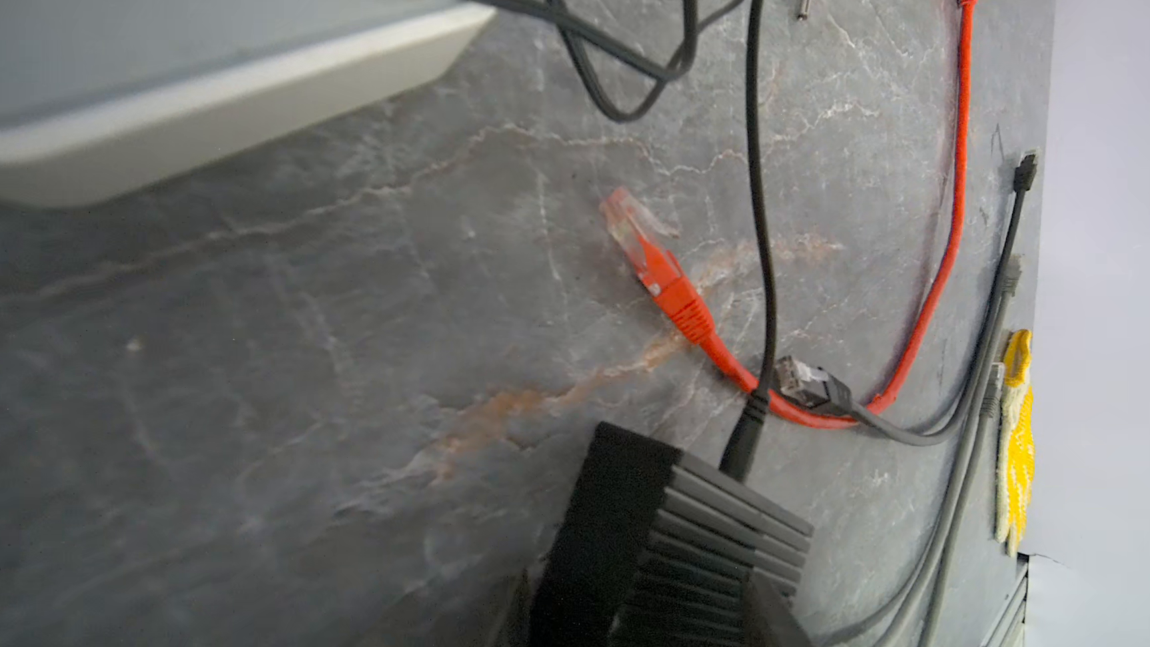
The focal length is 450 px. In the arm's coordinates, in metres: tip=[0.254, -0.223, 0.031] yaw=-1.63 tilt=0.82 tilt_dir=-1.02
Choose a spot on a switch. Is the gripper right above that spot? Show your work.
Switch: at (703, 543)
Where the gripper would land: (620, 608)
Offset right in the picture ≈ 0.013 m
Offset up in the picture ≈ 0.013 m
Picture right, in the arm's axes = (cos(yaw), sin(yaw)) = (cos(-1.63), sin(-1.63)) = (-0.059, -0.998)
Picture up, in the arm's axes = (-sin(yaw), cos(yaw)) = (0.998, -0.059)
Move = offset right × picture right + offset up × picture up = 0.013 × (-0.059, -0.998) + 0.013 × (0.998, -0.059) = (0.012, -0.014) m
Target = tip + move = (0.254, -0.223) + (0.012, -0.014) = (0.266, -0.237) m
Length of the move = √(0.012² + (-0.014)²) = 0.018 m
Lined up (within 0.02 m)? 0.018 < 0.02, so yes
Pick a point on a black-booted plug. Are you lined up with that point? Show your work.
Black-booted plug: at (807, 383)
Where the gripper would land: (620, 608)
Offset right in the picture ≈ 0.090 m
Offset up in the picture ≈ 0.037 m
Picture right, in the arm's axes = (cos(yaw), sin(yaw)) = (cos(-1.63), sin(-1.63)) = (-0.059, -0.998)
Picture up, in the arm's axes = (-sin(yaw), cos(yaw)) = (0.998, -0.059)
Move = offset right × picture right + offset up × picture up = 0.090 × (-0.059, -0.998) + 0.037 × (0.998, -0.059) = (0.032, -0.092) m
Target = tip + move = (0.254, -0.223) + (0.032, -0.092) = (0.286, -0.315) m
Length of the move = √(0.032² + (-0.092)²) = 0.097 m
Lined up (within 0.02 m)? 0.097 ≥ 0.02, so no
